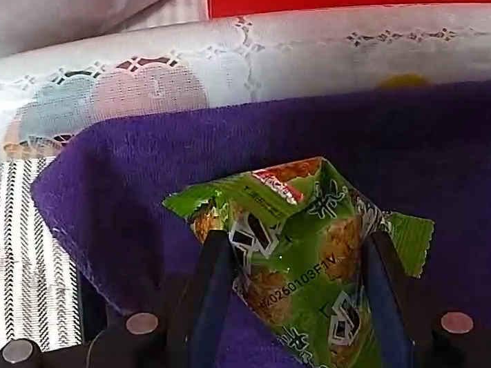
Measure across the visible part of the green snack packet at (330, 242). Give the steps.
Actual size: about 4.7 cm
Edge pixels: (254, 310), (373, 205)
Size in pixels = sqrt((373 - 254)^2 + (310 - 205)^2) = 159 px
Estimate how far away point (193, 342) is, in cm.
7.2
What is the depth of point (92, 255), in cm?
11.6
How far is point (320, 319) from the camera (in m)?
0.112
